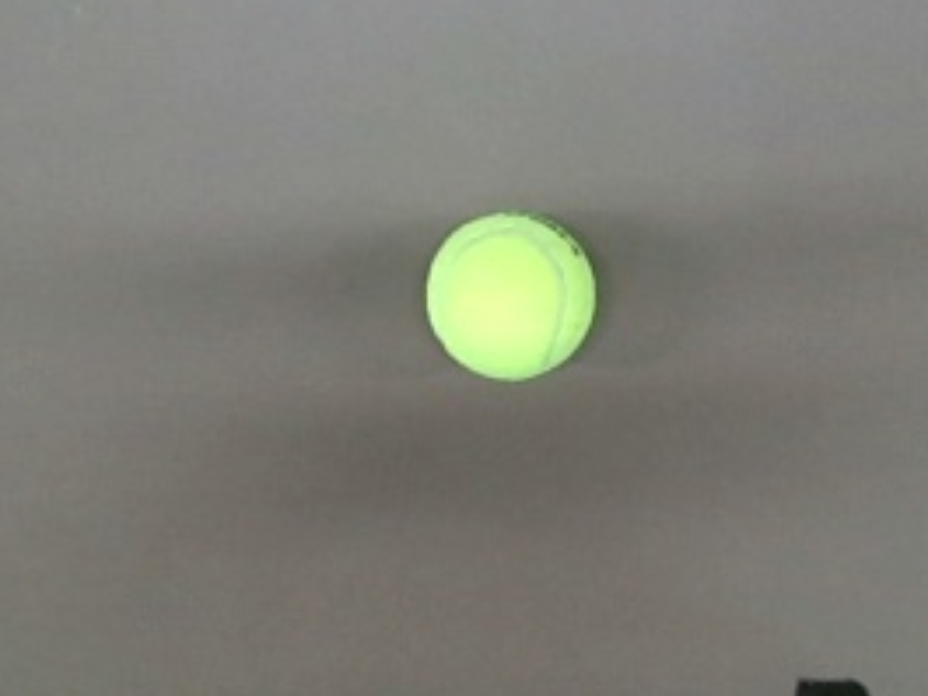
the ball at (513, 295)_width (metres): 0.062
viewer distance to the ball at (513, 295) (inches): 19.1
